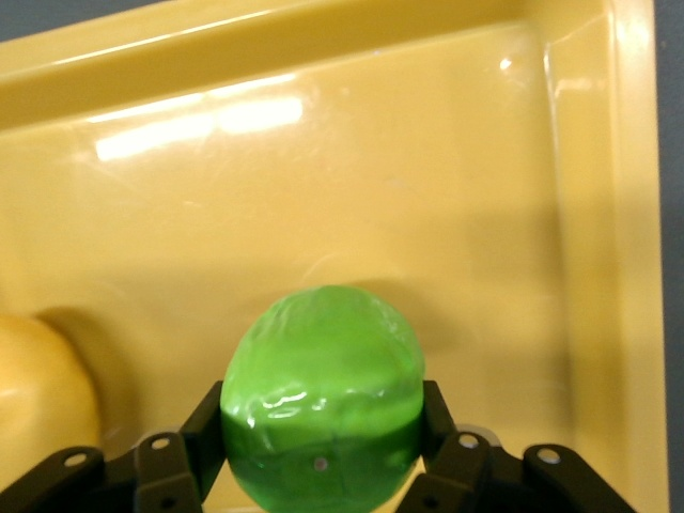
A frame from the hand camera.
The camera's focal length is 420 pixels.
[request] Distance from pixel (192, 320) to pixel (62, 215)?
A: 4.2 centimeters B: 2.1 centimeters C: 1.1 centimeters D: 8.3 centimeters
[reply] D
[request] Quick one: depth of pixel (30, 270)?
A: 4.9 centimeters B: 10.1 centimeters C: 21.1 centimeters
[reply] C
[request] how far is it the tray floor at (353, 182) to pixel (302, 192)
A: 2.3 centimeters B: 4.6 centimeters
[reply] A
[request] How far into the scene is the apple at (322, 401), counting from the camera?
A: 69.5 centimeters B: 12.1 centimeters C: 21.7 centimeters D: 38.8 centimeters
[reply] B
[request] Which lies at a shorter distance from the camera: pixel (44, 336) or the tray floor at (353, 182)?
A: pixel (44, 336) B: the tray floor at (353, 182)
[reply] B
[request] What's the z-distance of pixel (44, 190) from the camera?
A: 20.0 centimeters B: 40.5 centimeters
[reply] A
[request] Judge whether pixel (192, 320) lies more than 9 centimeters away from the camera.
A: Yes B: No
[reply] A
